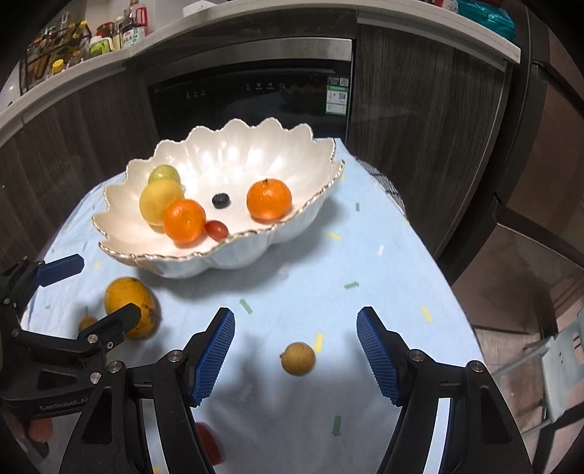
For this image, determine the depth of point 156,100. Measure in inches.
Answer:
18.3
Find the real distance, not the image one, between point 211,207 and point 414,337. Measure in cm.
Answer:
25.5
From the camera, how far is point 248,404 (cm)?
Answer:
12.6
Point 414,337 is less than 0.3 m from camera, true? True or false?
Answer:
true
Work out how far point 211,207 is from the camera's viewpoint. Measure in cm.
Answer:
25.9
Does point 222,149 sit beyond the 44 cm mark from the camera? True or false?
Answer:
false
